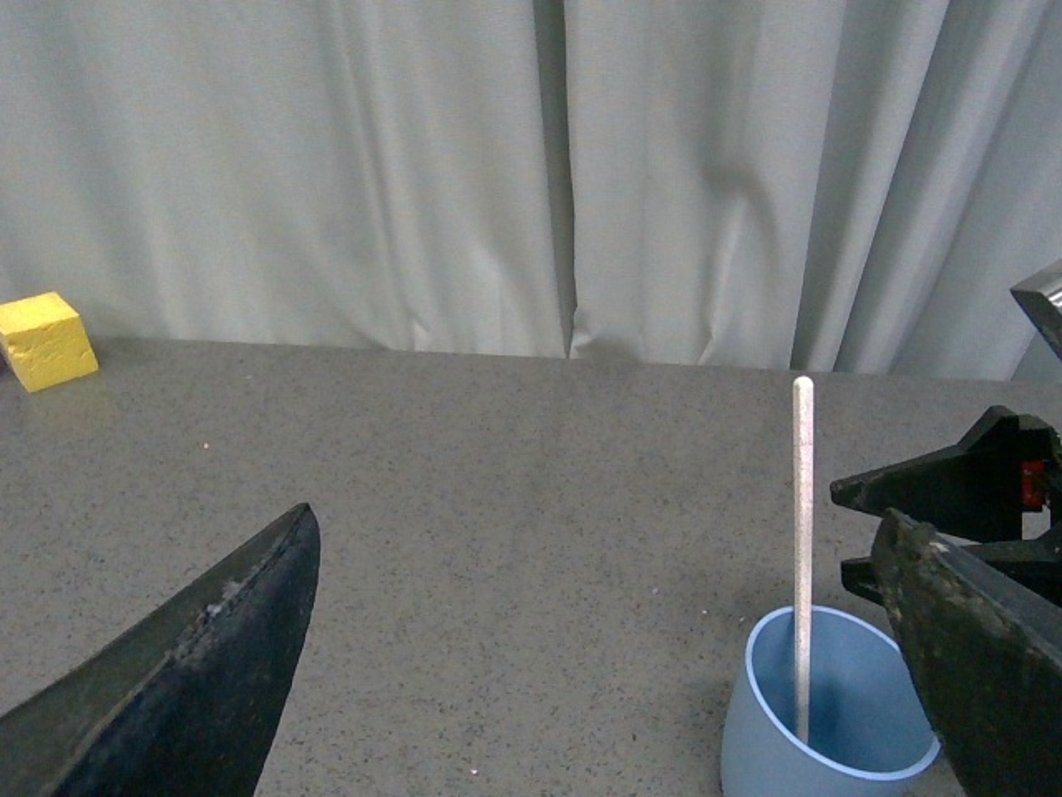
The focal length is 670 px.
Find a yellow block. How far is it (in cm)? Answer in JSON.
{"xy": [45, 342], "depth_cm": 58.2}
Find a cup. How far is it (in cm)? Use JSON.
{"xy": [828, 723], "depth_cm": 33.0}
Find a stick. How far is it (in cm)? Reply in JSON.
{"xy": [805, 550], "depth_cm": 28.2}
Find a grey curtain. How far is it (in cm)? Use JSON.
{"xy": [533, 165], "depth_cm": 57.2}
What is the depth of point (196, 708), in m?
0.068
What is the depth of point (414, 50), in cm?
51.9
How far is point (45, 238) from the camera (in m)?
0.604
